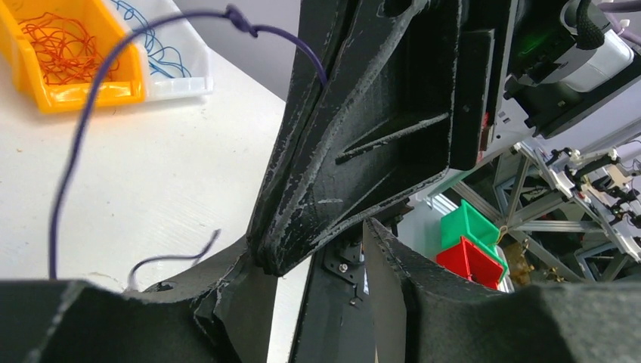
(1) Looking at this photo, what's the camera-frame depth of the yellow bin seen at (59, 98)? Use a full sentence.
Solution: The yellow bin seen at (59, 98) appears at a camera distance of 14.4 in.
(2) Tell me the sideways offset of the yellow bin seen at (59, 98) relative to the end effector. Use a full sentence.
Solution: Measured sideways from the fingers, the position of the yellow bin seen at (59, 98) is 11.8 in left.
